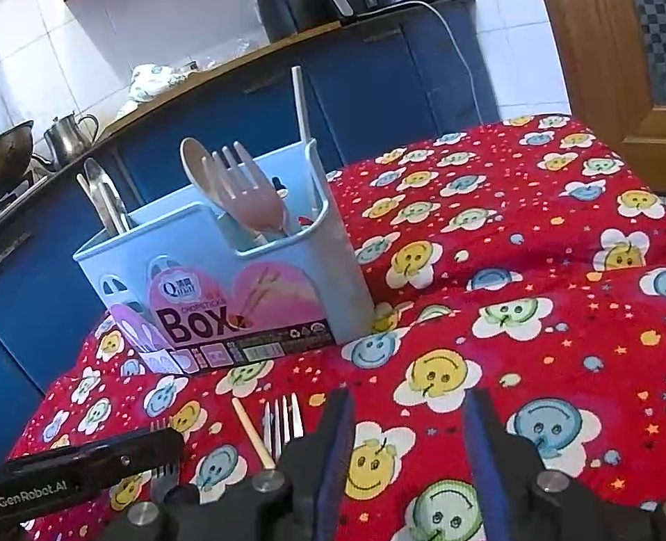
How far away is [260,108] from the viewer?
0.869 metres

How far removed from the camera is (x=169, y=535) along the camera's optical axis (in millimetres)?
67

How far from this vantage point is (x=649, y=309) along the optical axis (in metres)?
0.156

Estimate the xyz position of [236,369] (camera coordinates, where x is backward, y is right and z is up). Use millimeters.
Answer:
(-269, -65, -63)

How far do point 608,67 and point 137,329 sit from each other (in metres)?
1.393

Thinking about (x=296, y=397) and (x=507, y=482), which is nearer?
(x=507, y=482)

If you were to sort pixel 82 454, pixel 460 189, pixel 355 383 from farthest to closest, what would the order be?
pixel 460 189 → pixel 355 383 → pixel 82 454

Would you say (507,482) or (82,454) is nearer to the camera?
(507,482)

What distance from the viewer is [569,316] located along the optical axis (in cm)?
17.7

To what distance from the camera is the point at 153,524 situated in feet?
0.216

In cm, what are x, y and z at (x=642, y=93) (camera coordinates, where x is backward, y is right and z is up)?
(-97.8, 92.4, 57.6)

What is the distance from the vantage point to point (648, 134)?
1035 mm

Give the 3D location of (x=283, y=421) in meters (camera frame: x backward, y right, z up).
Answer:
(-0.203, -0.026, -0.075)

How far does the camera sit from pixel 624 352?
0.147m

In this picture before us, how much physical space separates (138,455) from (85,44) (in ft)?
4.258

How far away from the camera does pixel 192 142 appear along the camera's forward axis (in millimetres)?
259

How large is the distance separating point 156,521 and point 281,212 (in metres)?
0.156

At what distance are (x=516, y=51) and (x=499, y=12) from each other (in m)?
0.153

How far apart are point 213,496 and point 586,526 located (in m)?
0.178

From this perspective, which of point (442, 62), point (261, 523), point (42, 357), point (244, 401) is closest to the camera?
point (261, 523)

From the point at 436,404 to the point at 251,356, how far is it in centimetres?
13.5

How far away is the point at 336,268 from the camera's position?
9.61 inches

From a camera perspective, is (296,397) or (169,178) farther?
(169,178)
